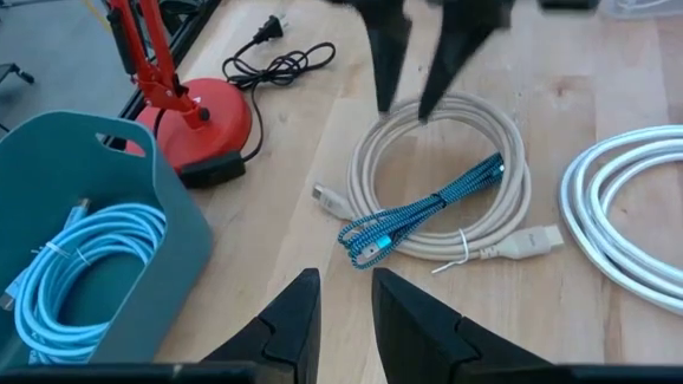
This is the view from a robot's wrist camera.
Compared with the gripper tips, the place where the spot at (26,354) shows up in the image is lower.
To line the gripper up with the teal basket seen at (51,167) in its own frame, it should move 25.9 cm to the left and 2.7 cm down.
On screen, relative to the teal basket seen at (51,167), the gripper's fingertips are lower.
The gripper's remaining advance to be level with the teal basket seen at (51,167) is 26.3 cm.
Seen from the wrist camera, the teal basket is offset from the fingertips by 25.9 cm to the left.
